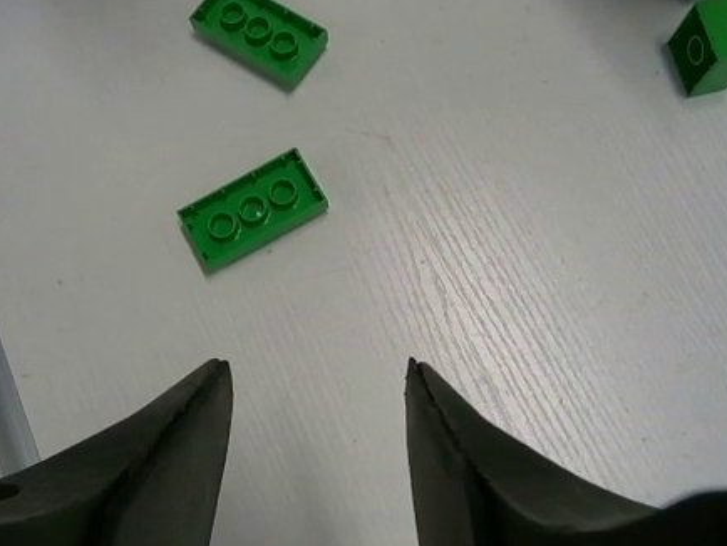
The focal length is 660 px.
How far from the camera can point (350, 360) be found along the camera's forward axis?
0.968 ft

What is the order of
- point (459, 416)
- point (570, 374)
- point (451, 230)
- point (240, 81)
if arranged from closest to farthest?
point (459, 416)
point (570, 374)
point (451, 230)
point (240, 81)

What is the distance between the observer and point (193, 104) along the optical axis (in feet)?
1.092

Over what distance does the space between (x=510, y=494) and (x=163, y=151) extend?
0.951ft

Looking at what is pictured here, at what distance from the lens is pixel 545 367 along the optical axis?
0.291 metres

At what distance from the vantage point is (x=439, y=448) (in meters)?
0.101

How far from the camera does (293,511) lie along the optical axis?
278mm

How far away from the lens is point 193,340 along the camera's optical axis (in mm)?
300

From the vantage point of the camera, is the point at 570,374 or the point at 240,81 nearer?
the point at 570,374

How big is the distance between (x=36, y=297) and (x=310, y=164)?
5.77 inches

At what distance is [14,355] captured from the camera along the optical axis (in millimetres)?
302

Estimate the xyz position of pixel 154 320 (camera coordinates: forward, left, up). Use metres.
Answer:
(0.304, 0.098, -0.022)

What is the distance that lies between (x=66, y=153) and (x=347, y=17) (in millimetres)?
159

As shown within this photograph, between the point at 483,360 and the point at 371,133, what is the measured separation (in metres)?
0.123

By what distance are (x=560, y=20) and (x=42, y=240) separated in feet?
0.917

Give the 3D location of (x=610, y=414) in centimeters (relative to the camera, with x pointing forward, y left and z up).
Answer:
(28.4, -10.7, -6.2)

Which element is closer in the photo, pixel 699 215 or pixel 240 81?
pixel 699 215

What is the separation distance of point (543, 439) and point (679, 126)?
0.537 feet

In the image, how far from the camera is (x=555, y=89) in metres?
0.327

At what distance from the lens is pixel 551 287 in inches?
11.83

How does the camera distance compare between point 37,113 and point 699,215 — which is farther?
point 37,113

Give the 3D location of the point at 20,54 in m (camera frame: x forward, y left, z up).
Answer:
(0.345, 0.182, 0.116)

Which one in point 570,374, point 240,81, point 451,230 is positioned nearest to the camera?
point 570,374
